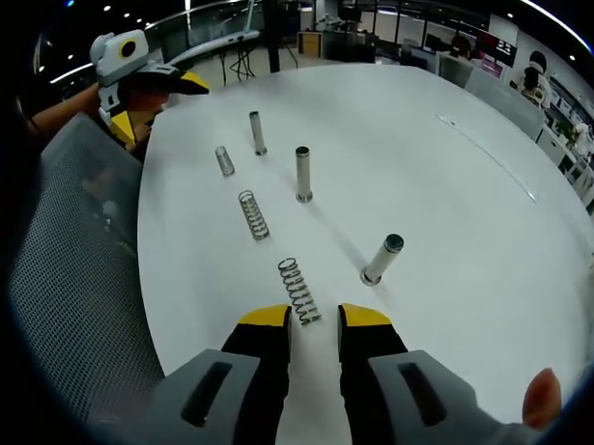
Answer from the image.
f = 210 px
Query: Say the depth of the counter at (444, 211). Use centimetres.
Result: 18.2
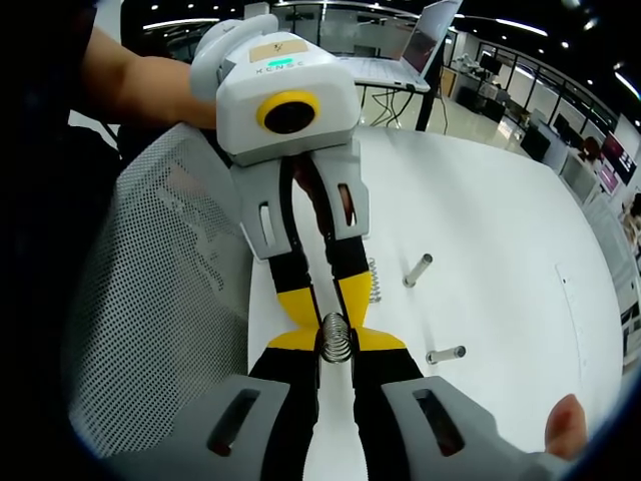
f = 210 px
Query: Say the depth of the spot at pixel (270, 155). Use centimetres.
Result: 10.7
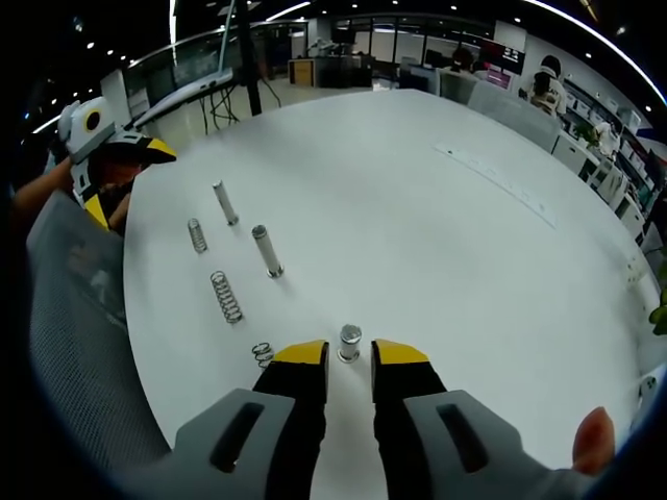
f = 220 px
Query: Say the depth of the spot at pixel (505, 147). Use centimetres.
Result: 46.9
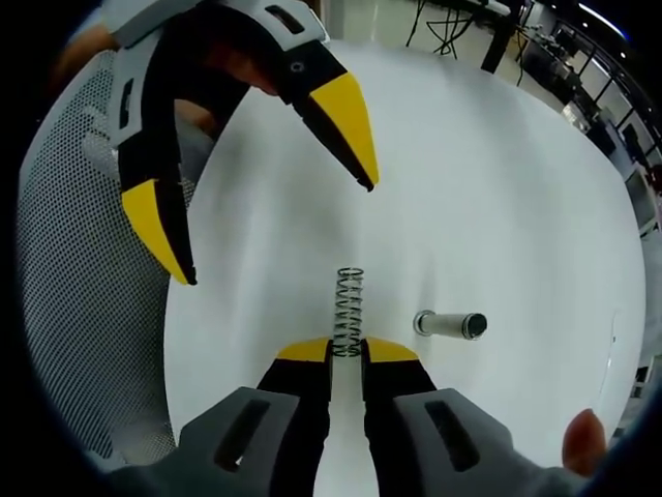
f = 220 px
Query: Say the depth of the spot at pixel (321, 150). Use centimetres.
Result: 16.4
